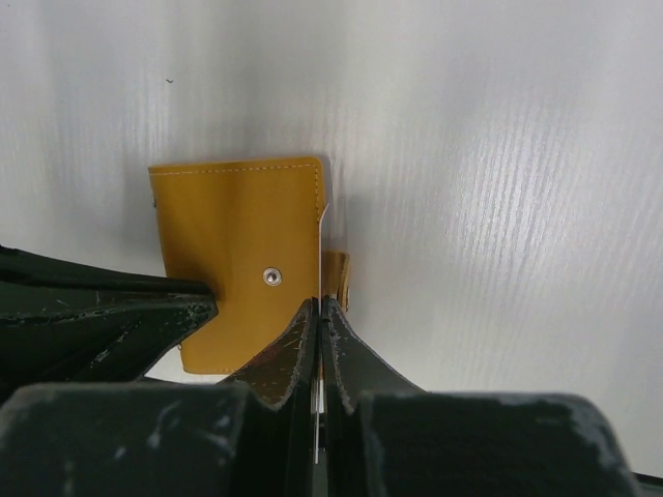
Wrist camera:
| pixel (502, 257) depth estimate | 18 cm |
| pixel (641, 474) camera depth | 19 cm |
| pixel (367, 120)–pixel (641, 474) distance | 21 cm |
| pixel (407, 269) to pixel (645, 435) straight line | 14 cm |
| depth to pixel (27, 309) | 12 cm |
